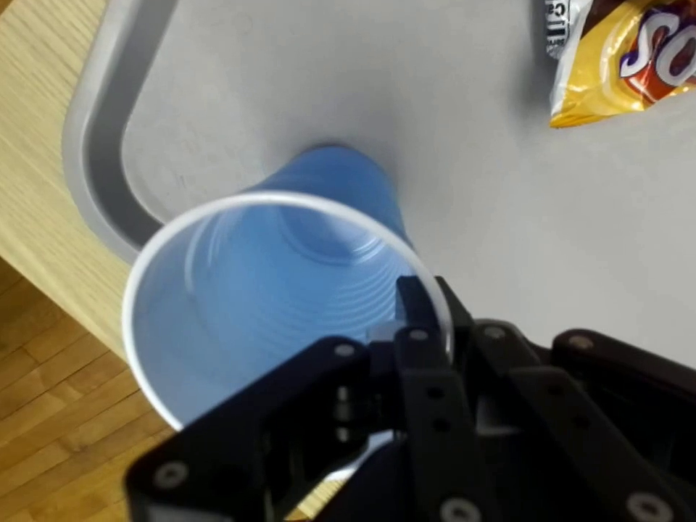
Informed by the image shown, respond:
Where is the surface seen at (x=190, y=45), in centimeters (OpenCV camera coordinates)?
(-6.8, -9.2, 22.3)

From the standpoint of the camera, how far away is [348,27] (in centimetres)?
22.1

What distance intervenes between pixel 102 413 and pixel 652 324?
1.263m

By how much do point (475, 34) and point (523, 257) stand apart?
10.8 centimetres

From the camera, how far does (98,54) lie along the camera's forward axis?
211 mm

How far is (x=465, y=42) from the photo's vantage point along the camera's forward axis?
223mm

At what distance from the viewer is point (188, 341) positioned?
17.1cm

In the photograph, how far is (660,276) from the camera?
10.63 inches

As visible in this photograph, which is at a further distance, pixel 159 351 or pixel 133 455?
pixel 133 455

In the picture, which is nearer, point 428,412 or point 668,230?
point 428,412

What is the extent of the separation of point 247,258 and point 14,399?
1313mm

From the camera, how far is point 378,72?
0.228 metres

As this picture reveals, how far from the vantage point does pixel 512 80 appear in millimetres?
230

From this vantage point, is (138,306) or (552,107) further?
(552,107)

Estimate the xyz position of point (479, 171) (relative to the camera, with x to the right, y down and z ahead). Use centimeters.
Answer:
(6.1, -4.2, 24.7)

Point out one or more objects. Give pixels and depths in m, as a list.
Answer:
- blue cup (266,289): 0.212 m

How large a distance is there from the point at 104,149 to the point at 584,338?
0.689 ft

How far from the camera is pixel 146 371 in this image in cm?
15.2
